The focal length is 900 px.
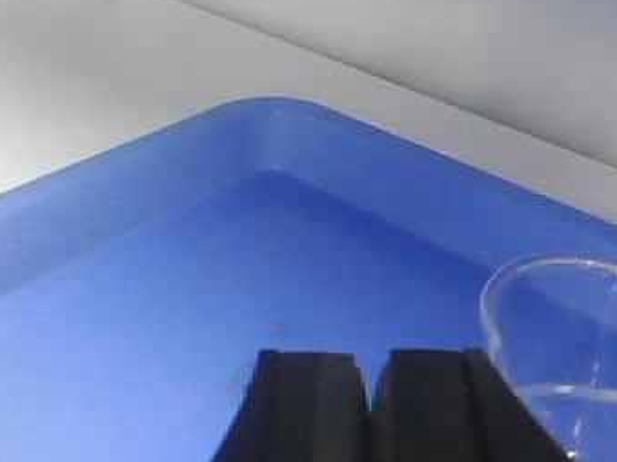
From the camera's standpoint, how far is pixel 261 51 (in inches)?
22.85

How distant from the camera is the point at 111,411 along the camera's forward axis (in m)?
0.307

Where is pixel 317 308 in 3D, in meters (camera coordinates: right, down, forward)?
(0.004, 0.030, 0.356)

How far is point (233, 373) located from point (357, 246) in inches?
3.74

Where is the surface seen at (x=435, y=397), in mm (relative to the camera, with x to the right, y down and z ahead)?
(14, 18, 97)

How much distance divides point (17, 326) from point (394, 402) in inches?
10.83

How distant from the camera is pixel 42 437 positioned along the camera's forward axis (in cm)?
29.7

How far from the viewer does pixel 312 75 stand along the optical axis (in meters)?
0.548

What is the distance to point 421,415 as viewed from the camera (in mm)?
94

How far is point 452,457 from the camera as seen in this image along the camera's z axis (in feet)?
0.287

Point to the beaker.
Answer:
(597, 361)

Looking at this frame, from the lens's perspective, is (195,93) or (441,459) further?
(195,93)

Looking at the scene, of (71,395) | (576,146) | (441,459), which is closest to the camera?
(441,459)

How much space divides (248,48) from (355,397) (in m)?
0.507

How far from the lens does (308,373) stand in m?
0.104

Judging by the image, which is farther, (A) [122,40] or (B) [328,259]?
(A) [122,40]

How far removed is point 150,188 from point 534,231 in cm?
16.8

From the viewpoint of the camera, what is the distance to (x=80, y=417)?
30.4 centimetres
